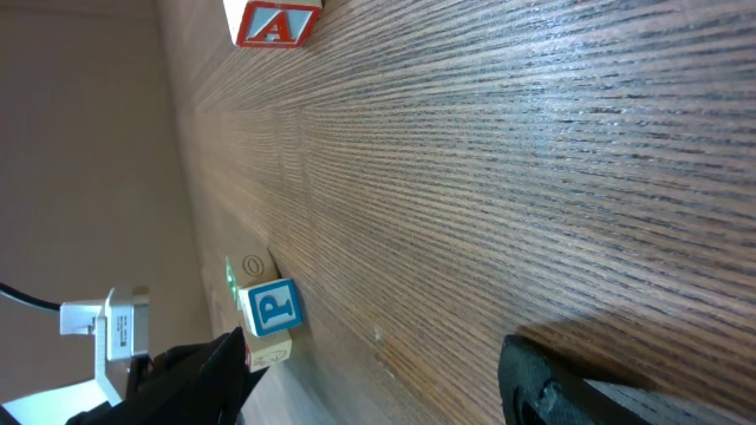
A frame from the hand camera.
The forward offset of the block at (x=268, y=24) from the gripper's fingertips along the gripper's axis is 3.6 inches.
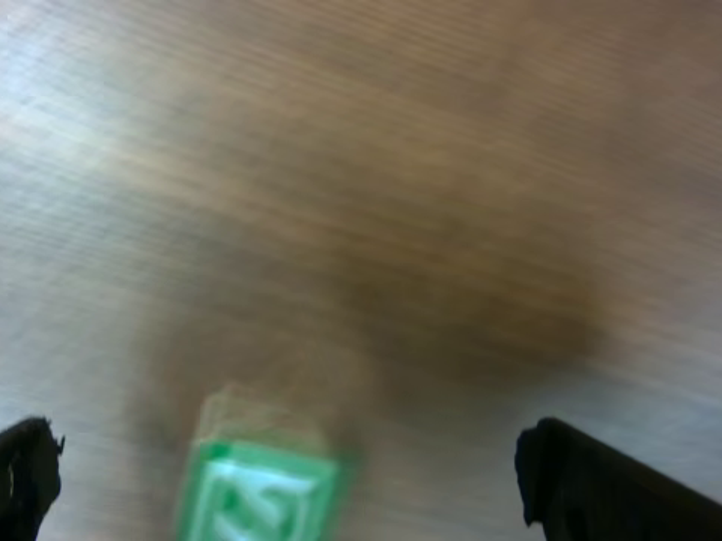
The forward offset of the green block from the gripper's fingertips along the gripper's axis is 0.8 inches.
